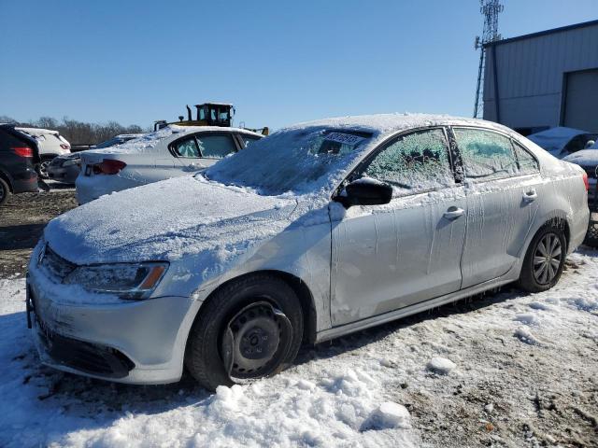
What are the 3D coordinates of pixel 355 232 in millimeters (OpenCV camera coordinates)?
(340, 53, 2982)

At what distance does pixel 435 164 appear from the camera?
353cm

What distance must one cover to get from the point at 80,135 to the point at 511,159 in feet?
168

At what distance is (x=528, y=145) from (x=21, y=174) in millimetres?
8323

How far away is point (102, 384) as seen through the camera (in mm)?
2855

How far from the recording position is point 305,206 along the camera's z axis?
9.43ft

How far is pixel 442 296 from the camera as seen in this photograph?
3541mm

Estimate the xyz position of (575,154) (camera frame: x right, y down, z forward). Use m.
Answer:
(4.33, -1.09, 7.77)

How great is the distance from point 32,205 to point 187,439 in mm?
8726

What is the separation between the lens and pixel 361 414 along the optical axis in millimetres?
2498

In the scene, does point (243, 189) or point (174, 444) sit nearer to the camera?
point (174, 444)

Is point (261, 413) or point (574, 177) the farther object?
point (574, 177)

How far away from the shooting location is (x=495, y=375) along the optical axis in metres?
2.96

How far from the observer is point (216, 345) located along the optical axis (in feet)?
8.57

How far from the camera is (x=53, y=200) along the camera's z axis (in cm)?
1022

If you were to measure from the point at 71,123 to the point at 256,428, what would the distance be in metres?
60.6

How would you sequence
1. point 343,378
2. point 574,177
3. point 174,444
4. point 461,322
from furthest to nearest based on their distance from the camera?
point 574,177 → point 461,322 → point 343,378 → point 174,444

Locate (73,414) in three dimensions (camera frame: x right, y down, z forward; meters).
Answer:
(-1.15, 0.98, 2.53)

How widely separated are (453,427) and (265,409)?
3.11 feet

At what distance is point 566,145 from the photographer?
13.1 metres

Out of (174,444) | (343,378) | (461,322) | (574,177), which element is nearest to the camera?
(174,444)

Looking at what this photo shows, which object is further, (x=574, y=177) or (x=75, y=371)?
(x=574, y=177)

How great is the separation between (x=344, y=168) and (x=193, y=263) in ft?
3.77
